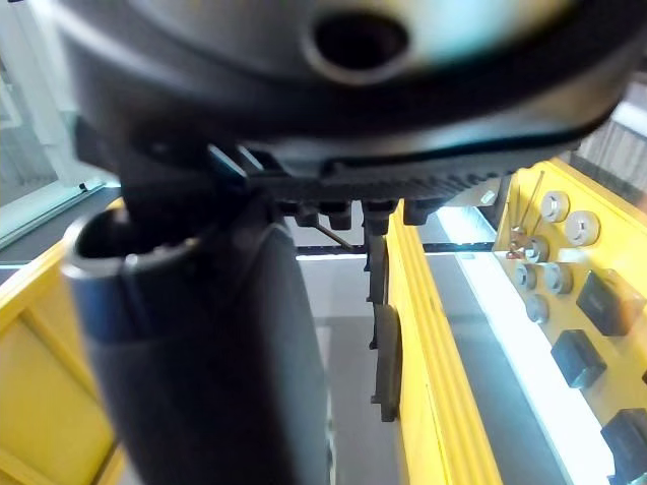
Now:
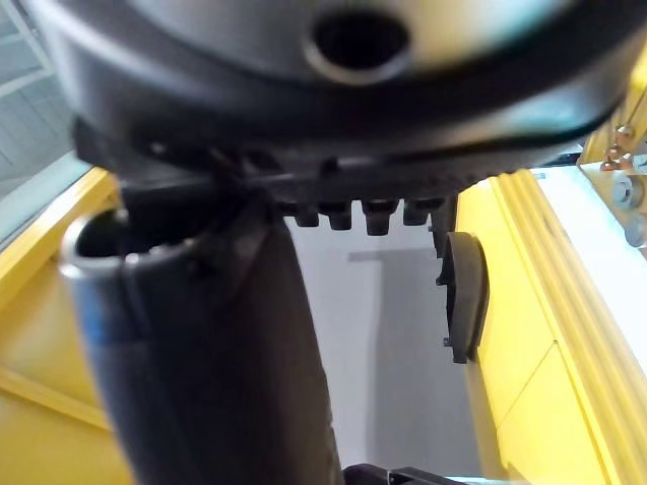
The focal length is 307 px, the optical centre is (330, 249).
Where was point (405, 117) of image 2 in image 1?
on the gripper
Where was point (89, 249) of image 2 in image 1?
on the gripper
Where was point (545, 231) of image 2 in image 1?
[428, 309]
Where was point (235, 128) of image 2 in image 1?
on the gripper
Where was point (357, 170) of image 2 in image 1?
on the gripper
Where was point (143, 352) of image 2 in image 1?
on the gripper
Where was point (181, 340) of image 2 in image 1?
on the gripper
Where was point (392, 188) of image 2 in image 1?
on the gripper
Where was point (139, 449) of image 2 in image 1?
on the gripper
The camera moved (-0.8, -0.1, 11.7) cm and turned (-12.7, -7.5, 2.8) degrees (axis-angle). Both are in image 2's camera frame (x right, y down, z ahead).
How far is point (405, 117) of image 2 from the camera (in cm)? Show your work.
Match in image 1: it moves with the camera, so can't triangulate
Depth ≈ 5.4 cm
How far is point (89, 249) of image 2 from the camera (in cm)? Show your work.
Match in image 1: it moves with the camera, so can't triangulate
Depth ≈ 5.1 cm
